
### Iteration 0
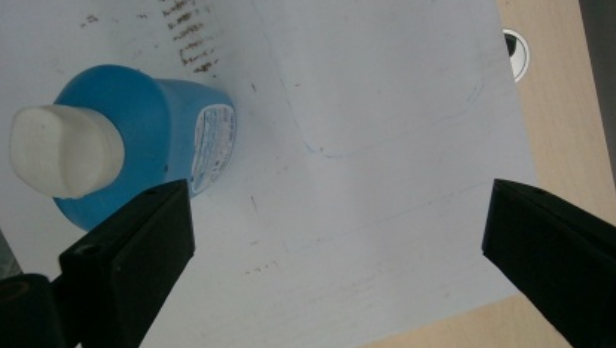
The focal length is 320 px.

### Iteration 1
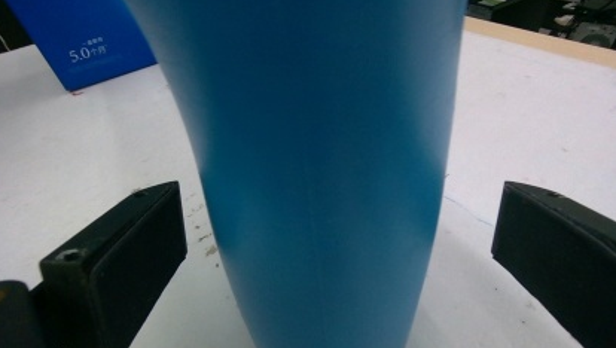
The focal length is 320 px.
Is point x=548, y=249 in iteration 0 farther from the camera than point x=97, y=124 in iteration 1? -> No.
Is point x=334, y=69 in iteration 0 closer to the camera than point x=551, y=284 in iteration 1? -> No.
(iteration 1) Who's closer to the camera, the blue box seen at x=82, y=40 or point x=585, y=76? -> Point x=585, y=76.
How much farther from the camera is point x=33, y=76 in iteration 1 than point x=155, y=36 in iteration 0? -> 0.080 meters.
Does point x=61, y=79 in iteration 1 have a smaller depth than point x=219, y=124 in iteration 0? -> No.
